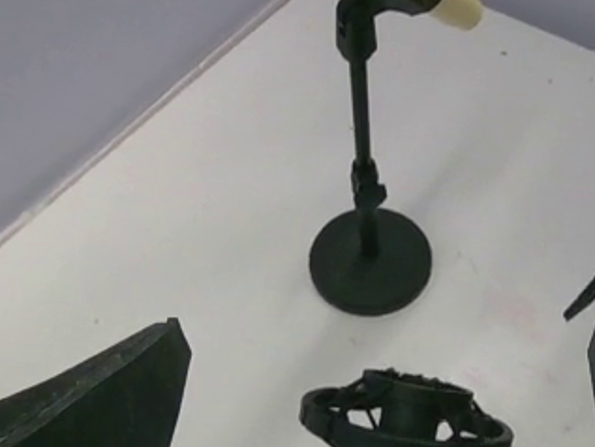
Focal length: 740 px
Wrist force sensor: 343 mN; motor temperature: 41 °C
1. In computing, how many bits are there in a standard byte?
Eight bits
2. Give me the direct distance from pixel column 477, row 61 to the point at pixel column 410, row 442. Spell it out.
sixty-three centimetres
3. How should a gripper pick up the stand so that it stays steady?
Grip the pole firmly, lift slowly, keep it vertical.
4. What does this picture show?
A black stand with a round base on a white surface, with a dark round, spoked object in front of it and dark gripper parts at the edges.
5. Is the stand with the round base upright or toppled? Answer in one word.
Upright
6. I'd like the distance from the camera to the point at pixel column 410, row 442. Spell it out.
thirty-one centimetres
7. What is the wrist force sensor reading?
343 mN
